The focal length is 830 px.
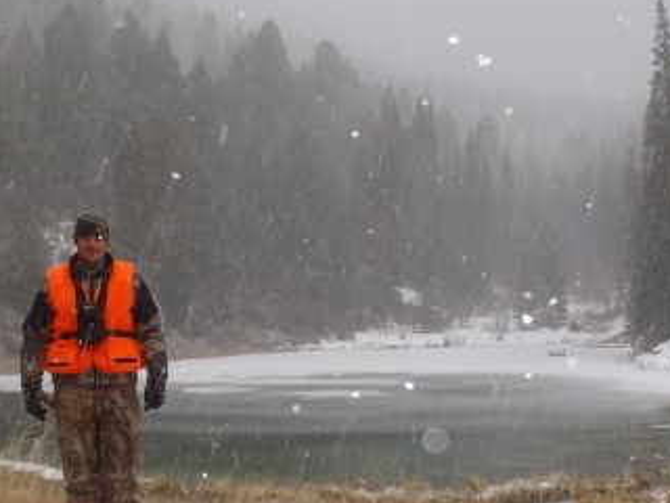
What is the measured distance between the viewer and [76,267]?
17.7ft

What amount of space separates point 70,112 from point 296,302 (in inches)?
969

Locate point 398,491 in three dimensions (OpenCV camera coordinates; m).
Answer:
(1.06, 4.00, 13.81)

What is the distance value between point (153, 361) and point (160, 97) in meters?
65.9

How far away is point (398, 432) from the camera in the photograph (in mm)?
22048

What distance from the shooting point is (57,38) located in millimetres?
65737

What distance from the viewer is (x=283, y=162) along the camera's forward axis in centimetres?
7819

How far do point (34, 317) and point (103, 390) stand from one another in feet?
2.13

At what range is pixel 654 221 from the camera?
5521 cm

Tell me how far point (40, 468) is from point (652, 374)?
37145mm

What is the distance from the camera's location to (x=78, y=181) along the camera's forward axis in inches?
2371

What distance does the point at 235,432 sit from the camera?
2147 cm

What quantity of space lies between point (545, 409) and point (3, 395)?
63.6ft

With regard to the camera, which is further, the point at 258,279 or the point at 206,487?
the point at 258,279

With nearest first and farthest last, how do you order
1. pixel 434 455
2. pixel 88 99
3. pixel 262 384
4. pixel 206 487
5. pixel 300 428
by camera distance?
1. pixel 206 487
2. pixel 434 455
3. pixel 300 428
4. pixel 262 384
5. pixel 88 99

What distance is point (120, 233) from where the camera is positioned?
5593cm

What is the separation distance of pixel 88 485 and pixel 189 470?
11.2 metres

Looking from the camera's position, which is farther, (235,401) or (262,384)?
(262,384)

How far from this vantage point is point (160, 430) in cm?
2146

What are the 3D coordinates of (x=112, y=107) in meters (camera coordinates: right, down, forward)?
(-17.94, -11.50, 67.04)

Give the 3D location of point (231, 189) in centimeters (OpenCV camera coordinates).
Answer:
(-883, -522, 7090)

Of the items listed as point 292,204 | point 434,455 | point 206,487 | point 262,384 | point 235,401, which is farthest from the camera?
point 292,204

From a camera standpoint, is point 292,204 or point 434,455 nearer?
point 434,455
